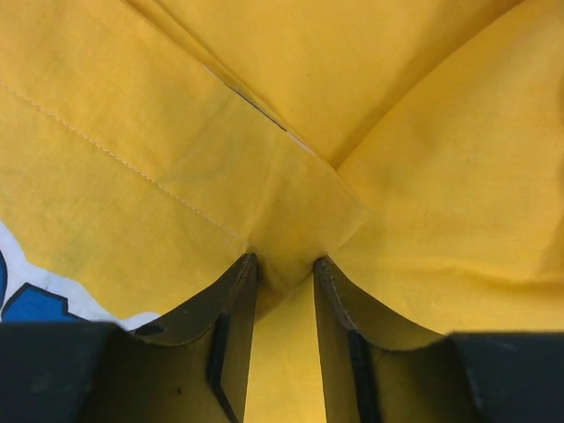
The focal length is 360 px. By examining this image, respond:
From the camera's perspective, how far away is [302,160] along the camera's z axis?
0.440ft

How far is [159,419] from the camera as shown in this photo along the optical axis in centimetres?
4.6

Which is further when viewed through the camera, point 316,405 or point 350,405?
point 316,405

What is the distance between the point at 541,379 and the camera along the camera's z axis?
0.03 meters

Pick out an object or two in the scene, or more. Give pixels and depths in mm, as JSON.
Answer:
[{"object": "cloth", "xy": [286, 224], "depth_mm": 139}]

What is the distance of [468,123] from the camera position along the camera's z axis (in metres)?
0.12

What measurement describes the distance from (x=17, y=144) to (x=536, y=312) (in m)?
0.21

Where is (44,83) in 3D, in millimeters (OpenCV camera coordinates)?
(-82, -45, 125)

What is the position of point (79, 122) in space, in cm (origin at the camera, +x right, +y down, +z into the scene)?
(-7.2, -3.2, 12.8)

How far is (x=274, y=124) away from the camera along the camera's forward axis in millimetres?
132

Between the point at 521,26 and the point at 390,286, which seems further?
the point at 390,286

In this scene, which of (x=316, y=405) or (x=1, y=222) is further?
(x=316, y=405)

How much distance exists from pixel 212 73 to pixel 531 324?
0.16 metres

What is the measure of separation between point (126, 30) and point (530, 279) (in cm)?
17.9

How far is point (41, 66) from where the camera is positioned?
12.3 centimetres

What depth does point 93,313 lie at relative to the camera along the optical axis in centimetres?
14.6

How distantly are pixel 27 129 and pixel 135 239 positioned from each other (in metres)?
0.05

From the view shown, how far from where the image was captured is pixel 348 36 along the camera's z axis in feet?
0.41
